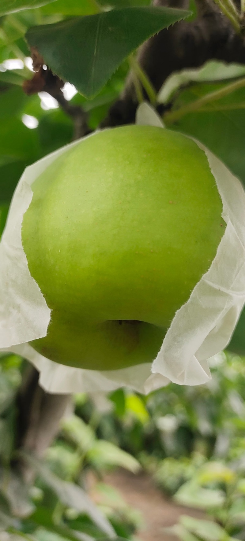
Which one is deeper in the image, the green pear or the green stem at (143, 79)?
The green stem.
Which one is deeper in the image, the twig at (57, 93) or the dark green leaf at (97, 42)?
The twig.
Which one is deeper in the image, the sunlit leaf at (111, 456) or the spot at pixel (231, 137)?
The sunlit leaf at (111, 456).
